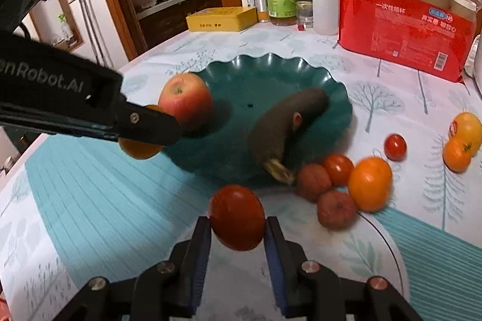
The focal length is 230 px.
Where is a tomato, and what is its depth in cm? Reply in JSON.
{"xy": [237, 217], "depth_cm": 11.3}
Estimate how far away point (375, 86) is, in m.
0.296
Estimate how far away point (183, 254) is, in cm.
8.8
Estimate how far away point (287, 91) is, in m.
0.302
